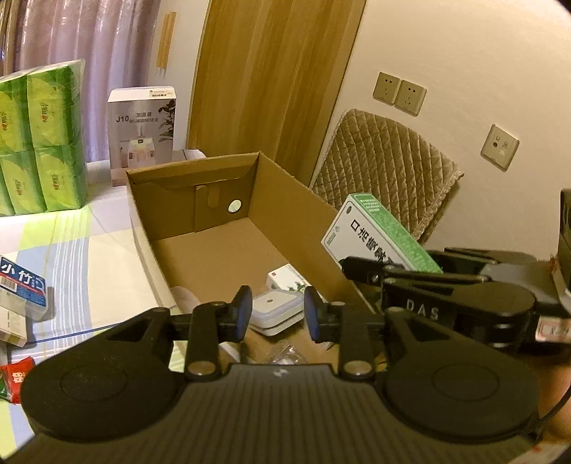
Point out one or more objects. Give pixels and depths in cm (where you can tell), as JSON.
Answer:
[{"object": "cardboard box", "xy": [285, 200], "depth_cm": 39.2}, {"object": "white case", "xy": [275, 309], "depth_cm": 28.2}, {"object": "blue-labelled packet", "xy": [23, 289]}]

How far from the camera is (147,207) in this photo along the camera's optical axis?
0.34 metres

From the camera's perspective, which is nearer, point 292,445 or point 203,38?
point 292,445

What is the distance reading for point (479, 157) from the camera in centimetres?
52.1

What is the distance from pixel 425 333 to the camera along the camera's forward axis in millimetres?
77

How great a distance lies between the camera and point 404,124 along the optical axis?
0.68 metres

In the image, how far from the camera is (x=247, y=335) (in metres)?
0.30

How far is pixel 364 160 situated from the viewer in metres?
0.75

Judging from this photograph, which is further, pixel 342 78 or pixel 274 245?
pixel 342 78

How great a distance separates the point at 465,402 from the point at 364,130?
797 millimetres

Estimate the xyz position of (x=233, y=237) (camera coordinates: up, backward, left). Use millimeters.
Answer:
(-16, -440, 79)

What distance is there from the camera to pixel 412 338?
0.07 metres

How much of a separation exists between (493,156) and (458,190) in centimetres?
14.0

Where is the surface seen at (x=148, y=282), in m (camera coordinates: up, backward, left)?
(-0.074, -0.327, 0.180)

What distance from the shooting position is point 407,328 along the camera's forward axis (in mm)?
77

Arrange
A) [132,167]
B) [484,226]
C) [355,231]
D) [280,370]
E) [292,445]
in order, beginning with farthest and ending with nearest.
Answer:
[484,226], [132,167], [355,231], [280,370], [292,445]

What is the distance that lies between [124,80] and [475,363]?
4.922 feet

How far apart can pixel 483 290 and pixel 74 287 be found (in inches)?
16.86
